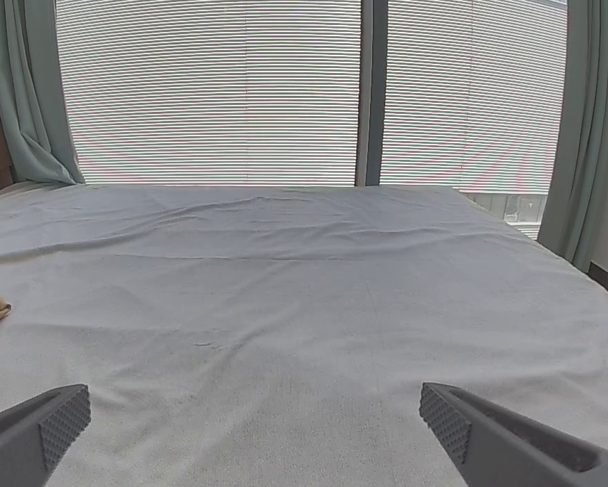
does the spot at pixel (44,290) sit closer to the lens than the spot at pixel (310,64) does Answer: yes
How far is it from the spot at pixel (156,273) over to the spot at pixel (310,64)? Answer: Approximately 3.6 feet.
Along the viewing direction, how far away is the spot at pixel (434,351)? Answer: Somewhere near 1.7 feet.
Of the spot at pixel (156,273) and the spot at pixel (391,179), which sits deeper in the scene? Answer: The spot at pixel (391,179) is further away.
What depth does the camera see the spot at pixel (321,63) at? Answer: It's 4.6 feet away.
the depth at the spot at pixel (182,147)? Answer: Estimated at 4.7 feet.
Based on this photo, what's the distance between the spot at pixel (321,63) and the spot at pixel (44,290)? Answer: That's roughly 4.3 feet.
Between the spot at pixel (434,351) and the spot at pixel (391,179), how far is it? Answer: Roughly 3.5 feet.
